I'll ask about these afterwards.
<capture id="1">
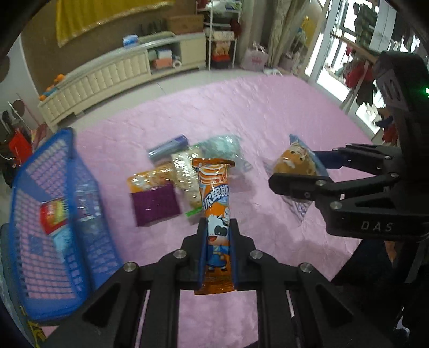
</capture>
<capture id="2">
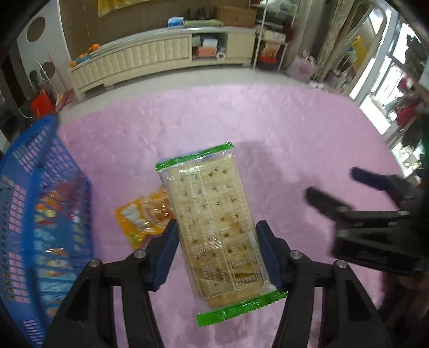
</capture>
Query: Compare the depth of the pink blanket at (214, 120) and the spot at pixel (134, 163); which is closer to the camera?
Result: The spot at pixel (134, 163)
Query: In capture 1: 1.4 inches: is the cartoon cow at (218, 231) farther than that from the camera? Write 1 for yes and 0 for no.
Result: 1
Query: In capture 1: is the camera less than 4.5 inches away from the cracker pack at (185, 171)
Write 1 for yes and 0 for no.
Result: 0
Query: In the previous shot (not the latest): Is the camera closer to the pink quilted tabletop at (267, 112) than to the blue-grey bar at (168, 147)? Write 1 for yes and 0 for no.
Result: 0
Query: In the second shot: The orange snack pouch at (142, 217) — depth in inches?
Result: 7.4 inches
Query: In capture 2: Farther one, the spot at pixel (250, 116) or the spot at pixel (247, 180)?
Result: The spot at pixel (250, 116)
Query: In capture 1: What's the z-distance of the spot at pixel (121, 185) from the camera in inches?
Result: 9.9 inches
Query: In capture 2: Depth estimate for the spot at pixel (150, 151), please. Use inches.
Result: 9.8 inches
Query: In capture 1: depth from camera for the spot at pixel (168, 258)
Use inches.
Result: 2.7 inches
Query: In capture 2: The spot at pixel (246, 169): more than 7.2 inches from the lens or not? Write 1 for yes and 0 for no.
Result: 1
